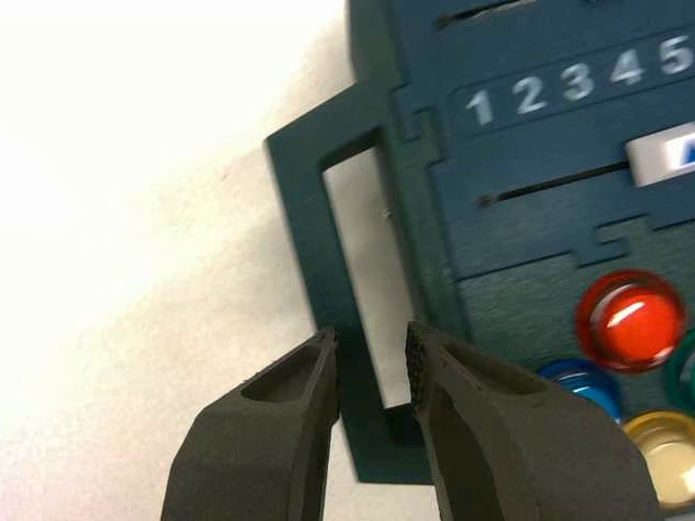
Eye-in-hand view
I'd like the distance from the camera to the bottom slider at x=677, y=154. 13.1 centimeters
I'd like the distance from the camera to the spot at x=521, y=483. 7.1 centimeters
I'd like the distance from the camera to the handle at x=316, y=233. 15.1 centimeters
